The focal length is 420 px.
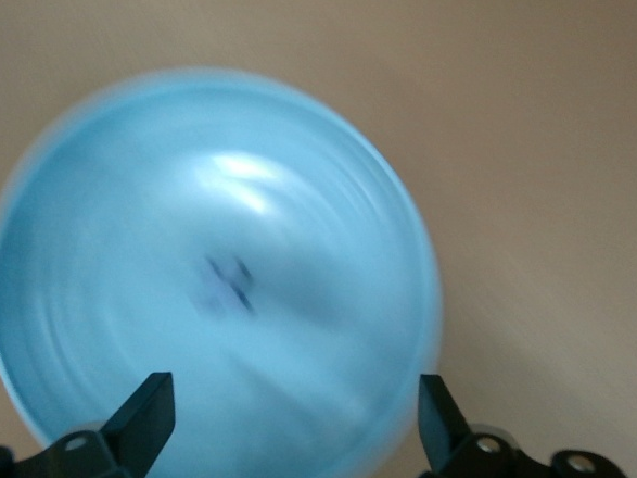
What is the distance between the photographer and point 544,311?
0.687 feet

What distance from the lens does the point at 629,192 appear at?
0.20m

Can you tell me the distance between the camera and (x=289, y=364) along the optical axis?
20.5 cm

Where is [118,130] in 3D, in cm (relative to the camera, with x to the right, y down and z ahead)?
(-8.9, -4.8, 18.7)

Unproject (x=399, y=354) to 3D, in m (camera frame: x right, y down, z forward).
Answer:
(0.038, 0.054, 0.195)

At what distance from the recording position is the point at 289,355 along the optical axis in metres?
0.20

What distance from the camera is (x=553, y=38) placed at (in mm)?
199

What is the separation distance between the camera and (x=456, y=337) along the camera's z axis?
0.21 meters

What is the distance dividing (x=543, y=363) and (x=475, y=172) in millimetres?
103

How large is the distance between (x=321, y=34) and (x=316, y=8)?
0.01 m

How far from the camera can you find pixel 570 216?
8.09 inches

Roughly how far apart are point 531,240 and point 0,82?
272 millimetres

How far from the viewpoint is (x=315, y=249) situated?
0.660ft

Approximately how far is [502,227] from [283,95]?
123mm

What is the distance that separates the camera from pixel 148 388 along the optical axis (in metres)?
0.14

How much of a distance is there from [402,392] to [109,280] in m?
0.15

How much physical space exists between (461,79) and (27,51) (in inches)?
8.30

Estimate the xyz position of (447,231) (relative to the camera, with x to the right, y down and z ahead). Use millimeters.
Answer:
(64, -3, 207)
